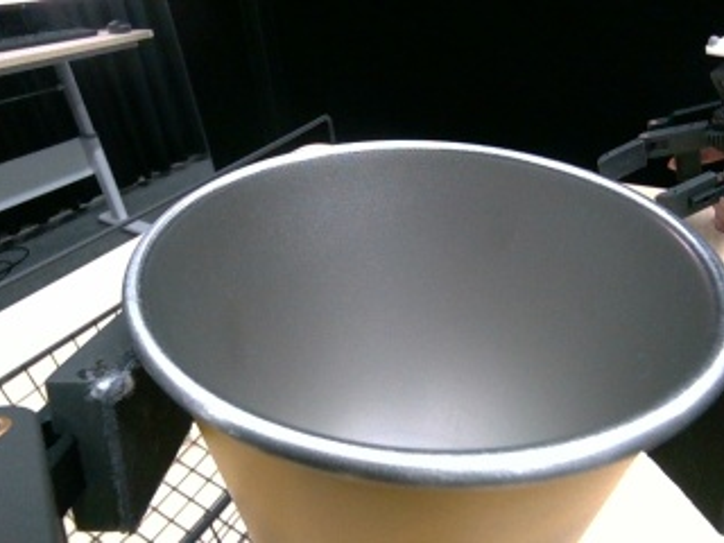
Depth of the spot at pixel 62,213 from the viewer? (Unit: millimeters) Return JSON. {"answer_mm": 2224}
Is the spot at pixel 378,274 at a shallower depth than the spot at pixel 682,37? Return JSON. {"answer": true}
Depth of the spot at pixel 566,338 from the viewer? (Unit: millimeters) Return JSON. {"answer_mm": 90}
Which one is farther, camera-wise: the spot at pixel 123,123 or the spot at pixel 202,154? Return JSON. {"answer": "spot at pixel 202,154"}
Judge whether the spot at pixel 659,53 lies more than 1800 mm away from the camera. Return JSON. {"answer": false}
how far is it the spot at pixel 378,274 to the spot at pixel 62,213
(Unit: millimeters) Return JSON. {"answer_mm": 2537}
